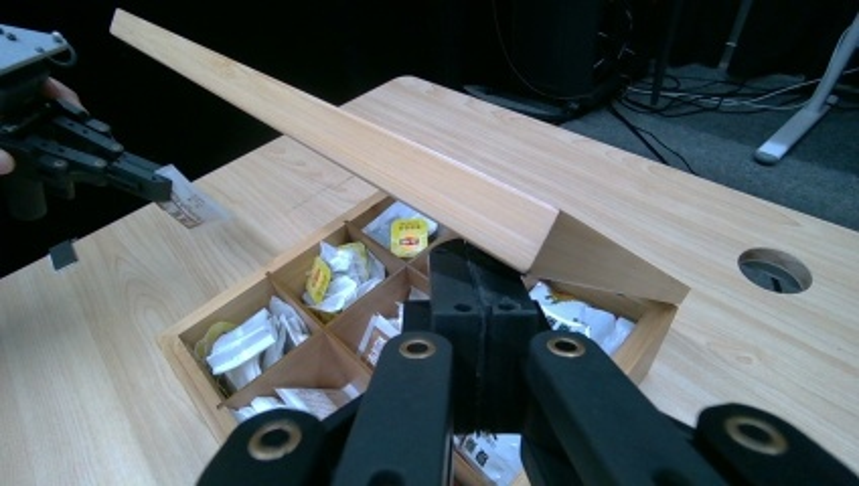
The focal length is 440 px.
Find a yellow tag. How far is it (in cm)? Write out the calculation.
Location: (410, 231)
Edges: (392, 237), (426, 237)
Span in the image = 426 - 392 = 34 px
Actual span ≈ 2.7 cm
Depth = focal length · actual span / span in the image = 440 · 2.7 / 34 = 34.9 cm
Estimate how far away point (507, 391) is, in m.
0.080
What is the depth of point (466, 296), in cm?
8.5
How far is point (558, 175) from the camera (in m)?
0.470
